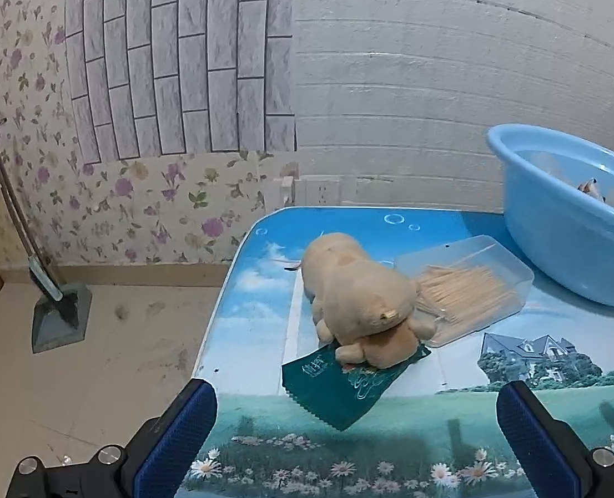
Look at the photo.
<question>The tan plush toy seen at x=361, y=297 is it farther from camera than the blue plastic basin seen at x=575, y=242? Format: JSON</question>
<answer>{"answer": false}</answer>
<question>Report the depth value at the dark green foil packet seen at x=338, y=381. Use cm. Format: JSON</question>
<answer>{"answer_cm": 16.3}</answer>
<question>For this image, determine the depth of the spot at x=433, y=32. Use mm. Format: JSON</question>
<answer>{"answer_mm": 596}</answer>
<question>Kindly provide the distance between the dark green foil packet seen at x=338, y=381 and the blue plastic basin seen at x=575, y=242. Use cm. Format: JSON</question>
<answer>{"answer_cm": 18.9}</answer>
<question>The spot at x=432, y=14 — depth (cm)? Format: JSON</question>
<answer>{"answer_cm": 57.1}</answer>
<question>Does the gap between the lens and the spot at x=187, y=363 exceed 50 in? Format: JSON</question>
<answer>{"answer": false}</answer>
